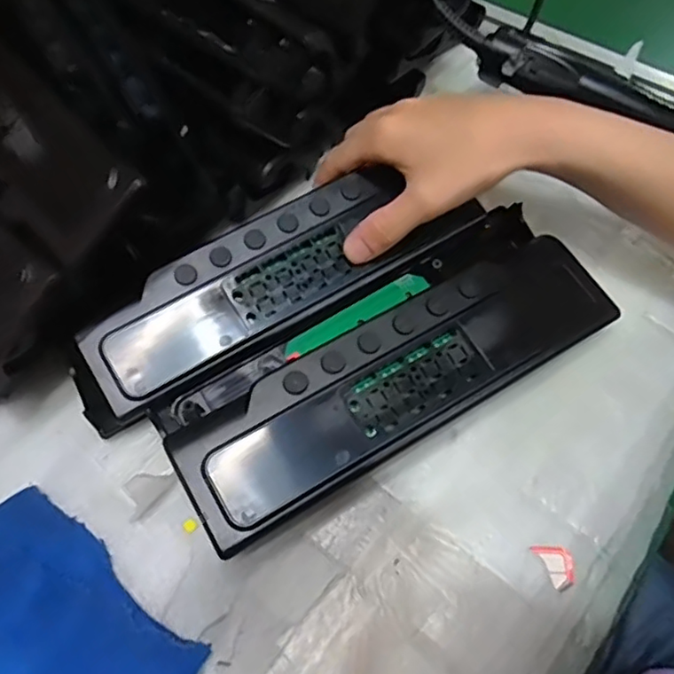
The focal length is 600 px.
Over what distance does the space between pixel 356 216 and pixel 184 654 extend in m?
0.244

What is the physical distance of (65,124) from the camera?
299mm

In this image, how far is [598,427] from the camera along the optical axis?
1.068 ft

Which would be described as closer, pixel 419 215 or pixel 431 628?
pixel 431 628

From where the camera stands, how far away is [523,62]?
0.391 m

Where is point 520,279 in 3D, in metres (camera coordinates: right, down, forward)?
(0.101, -0.031, 0.333)

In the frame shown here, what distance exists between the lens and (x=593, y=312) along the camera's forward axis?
13.09 inches

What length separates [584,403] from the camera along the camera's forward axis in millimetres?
331

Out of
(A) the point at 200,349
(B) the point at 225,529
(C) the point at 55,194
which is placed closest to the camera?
(B) the point at 225,529

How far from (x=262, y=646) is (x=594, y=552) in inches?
6.52

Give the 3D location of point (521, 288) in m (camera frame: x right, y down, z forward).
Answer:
(0.101, -0.026, 0.331)

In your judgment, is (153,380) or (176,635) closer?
(176,635)

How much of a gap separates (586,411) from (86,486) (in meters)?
0.269

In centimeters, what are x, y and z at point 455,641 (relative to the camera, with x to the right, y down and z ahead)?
(5.4, 13.8, 27.5)

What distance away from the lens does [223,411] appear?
0.974 ft

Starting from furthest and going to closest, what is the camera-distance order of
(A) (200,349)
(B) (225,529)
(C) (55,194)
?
(A) (200,349) > (C) (55,194) > (B) (225,529)

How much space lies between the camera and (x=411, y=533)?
0.983 feet

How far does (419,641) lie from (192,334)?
0.189m

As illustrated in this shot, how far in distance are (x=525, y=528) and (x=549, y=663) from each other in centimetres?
6.0

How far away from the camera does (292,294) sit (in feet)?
1.115

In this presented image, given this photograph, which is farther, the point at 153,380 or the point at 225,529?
the point at 153,380

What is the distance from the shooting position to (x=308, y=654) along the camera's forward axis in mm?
274

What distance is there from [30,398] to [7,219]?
0.339 ft
